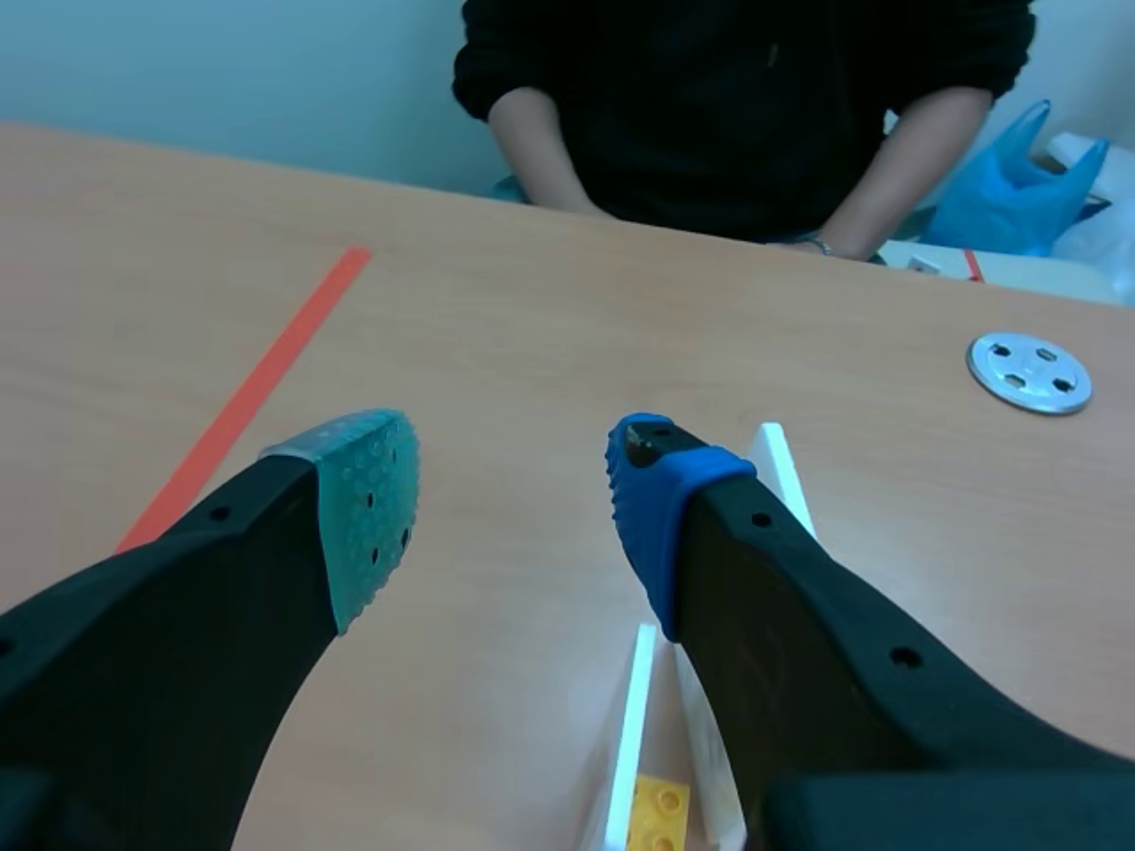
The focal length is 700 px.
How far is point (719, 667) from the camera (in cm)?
7.9
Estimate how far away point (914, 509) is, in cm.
39.3
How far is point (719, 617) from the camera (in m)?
0.078
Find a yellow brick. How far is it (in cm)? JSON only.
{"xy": [660, 807], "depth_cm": 28.3}
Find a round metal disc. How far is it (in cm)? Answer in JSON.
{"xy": [1031, 373], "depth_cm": 47.0}
